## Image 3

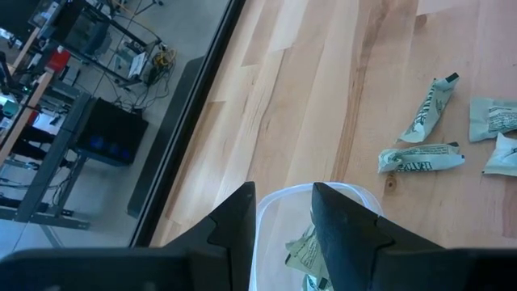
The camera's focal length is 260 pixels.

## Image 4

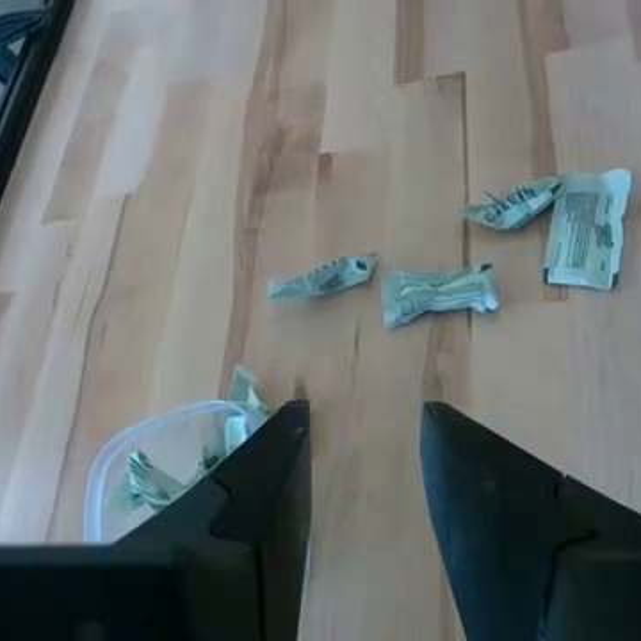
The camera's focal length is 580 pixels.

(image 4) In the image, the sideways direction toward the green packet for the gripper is right.
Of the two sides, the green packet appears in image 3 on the right.
